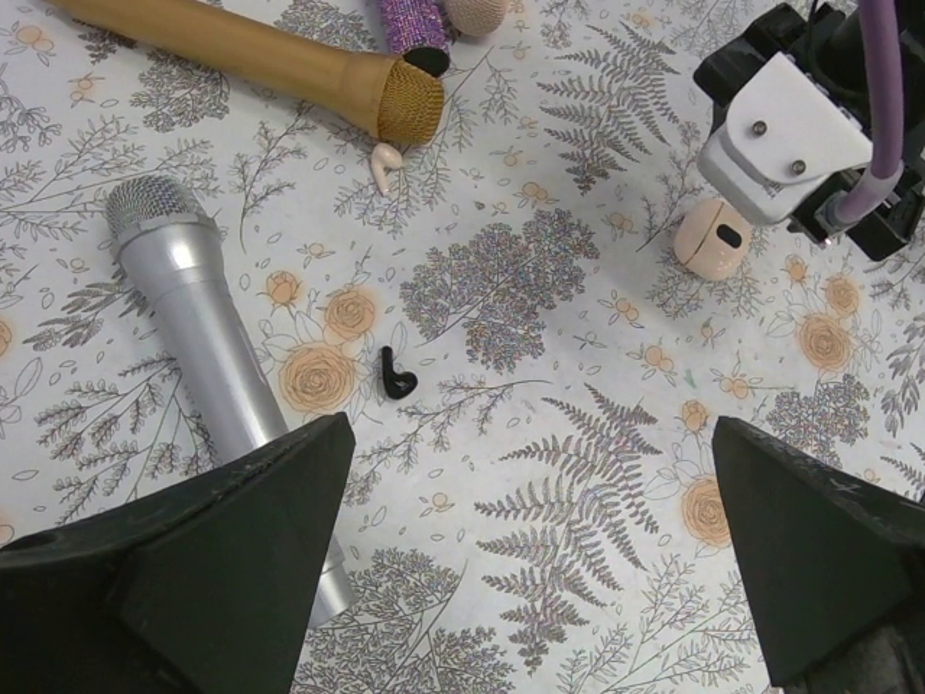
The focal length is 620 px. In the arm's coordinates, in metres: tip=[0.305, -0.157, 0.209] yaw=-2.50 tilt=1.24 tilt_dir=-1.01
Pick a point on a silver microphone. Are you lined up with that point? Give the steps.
Silver microphone: pixel (166, 234)
Going straight down, the gripper lands at: (450, 514)
Error right in the image ≈ -0.145 m
Error up in the image ≈ 0.120 m
Image right, in the arm's axes = (cos(yaw), sin(yaw)) = (cos(-2.50), sin(-2.50)) = (-0.801, -0.598)
Image up, in the arm's axes = (-sin(yaw), cos(yaw)) = (0.598, -0.801)
Move = error right × image right + error up × image up = -0.145 × (-0.801, -0.598) + 0.120 × (0.598, -0.801) = (0.188, -0.009) m
Goal = tip + move = (0.305, -0.157) + (0.188, -0.009) = (0.493, -0.166) m
Distance to move = √(0.188² + (-0.009)²) = 0.188 m
Lined up (within 0.02 m)? 0.188 ≥ 0.02, so no
